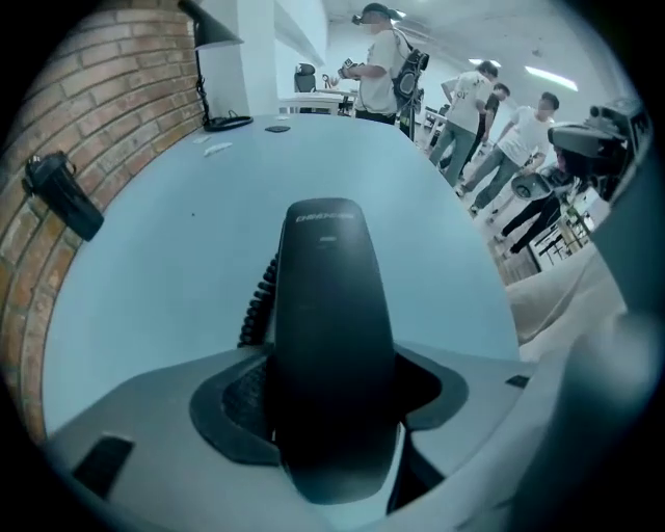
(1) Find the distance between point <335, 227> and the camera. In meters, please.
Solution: Roughly 0.109 meters.
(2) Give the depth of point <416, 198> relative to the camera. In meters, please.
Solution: Roughly 0.207 meters.
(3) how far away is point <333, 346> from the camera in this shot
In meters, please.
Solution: Roughly 0.088 meters.
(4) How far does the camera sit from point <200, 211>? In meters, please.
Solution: Roughly 0.153 meters.
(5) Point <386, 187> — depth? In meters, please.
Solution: Roughly 0.210 meters.
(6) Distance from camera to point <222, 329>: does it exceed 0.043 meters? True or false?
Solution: True.
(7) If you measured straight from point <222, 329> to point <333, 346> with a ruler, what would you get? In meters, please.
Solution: Roughly 0.081 meters.
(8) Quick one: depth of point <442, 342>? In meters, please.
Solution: Roughly 0.108 meters.
